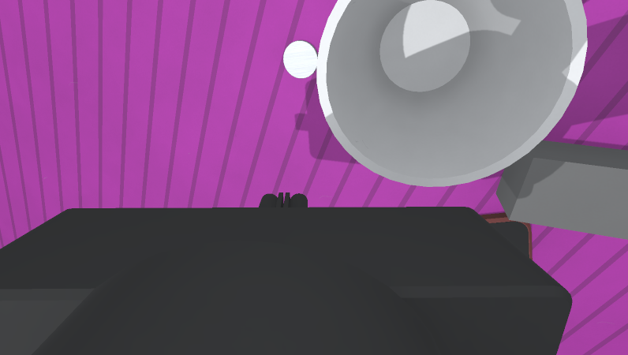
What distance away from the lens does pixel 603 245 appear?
0.188 meters

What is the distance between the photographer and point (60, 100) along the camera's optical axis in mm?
239

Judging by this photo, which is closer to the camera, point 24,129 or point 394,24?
point 394,24

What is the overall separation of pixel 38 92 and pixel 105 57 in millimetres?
75

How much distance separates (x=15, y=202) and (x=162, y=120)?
207 millimetres

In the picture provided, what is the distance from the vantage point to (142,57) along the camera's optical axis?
20.7 cm

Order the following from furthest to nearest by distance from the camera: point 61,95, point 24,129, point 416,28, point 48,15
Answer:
point 24,129 → point 61,95 → point 48,15 → point 416,28

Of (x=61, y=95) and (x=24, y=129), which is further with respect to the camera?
(x=24, y=129)

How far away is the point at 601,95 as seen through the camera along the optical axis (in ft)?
0.514

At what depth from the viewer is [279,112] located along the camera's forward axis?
7.91 inches

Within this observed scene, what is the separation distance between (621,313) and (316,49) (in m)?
0.246

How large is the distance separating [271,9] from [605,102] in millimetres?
173

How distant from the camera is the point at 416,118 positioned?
144 mm

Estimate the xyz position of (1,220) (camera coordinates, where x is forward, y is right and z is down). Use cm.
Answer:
(32.6, -31.5, 4.4)

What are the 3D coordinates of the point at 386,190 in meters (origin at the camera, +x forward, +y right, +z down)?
(0.206, 0.046, 0.008)

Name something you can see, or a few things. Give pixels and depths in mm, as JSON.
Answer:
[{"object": "block", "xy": [577, 189], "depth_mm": 151}, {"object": "cup", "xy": [448, 77], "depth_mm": 166}, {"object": "coin", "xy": [300, 59], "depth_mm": 182}]

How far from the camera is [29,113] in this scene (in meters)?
0.253

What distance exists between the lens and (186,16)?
189 millimetres
